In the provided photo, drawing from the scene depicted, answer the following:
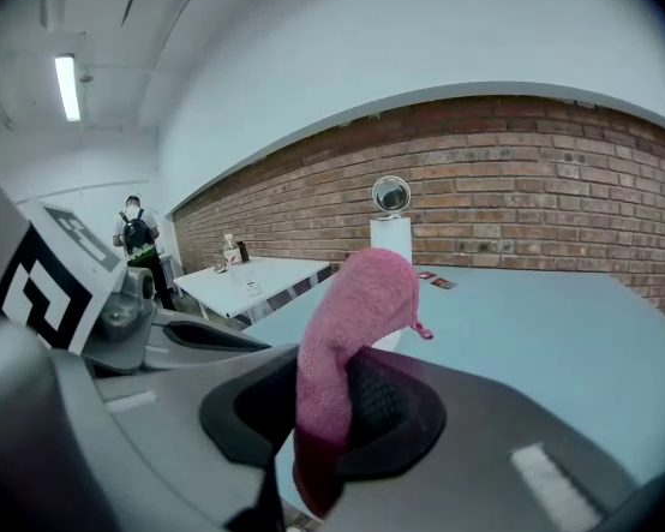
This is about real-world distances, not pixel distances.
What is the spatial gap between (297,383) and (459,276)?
0.667 metres

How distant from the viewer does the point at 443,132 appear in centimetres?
53.3

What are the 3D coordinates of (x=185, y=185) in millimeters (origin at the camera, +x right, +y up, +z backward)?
(-1658, 889, -1578)

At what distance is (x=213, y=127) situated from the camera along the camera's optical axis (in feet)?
3.488

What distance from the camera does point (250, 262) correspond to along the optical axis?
115.5 cm

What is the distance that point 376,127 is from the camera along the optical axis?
65.4 centimetres

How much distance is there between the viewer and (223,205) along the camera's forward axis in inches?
56.44

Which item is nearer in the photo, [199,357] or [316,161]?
[199,357]

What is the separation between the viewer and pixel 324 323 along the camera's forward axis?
0.291 ft

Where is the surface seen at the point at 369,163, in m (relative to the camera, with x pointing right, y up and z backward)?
(0.165, 0.450, -0.724)

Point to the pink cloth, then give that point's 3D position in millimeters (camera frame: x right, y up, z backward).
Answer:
[354,315], at (11, -25, -89)

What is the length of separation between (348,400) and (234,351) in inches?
3.39

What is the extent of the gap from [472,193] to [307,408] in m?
0.794

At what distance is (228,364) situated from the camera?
0.065 m

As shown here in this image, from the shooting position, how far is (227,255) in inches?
27.35

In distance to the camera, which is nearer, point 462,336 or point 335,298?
point 335,298

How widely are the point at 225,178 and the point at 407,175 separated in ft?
4.797
